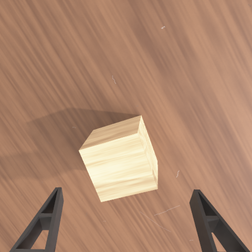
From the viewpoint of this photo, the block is 0.148 metres away.
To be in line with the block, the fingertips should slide 0.003 metres to the left.
